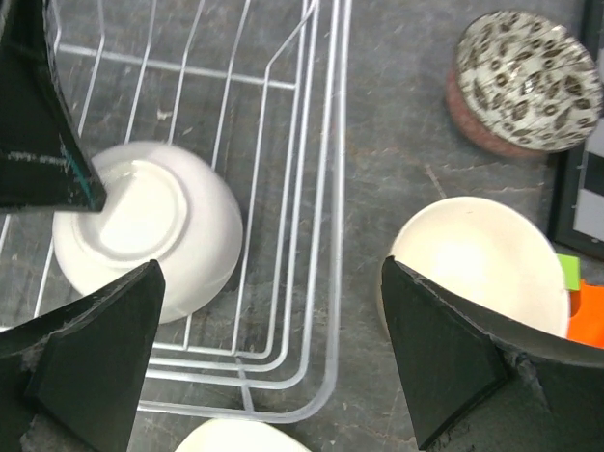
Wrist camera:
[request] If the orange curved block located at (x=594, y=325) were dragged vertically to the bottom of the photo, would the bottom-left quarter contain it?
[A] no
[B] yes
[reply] [A]
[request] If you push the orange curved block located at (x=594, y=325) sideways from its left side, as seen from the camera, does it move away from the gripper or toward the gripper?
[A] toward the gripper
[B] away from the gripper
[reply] [B]
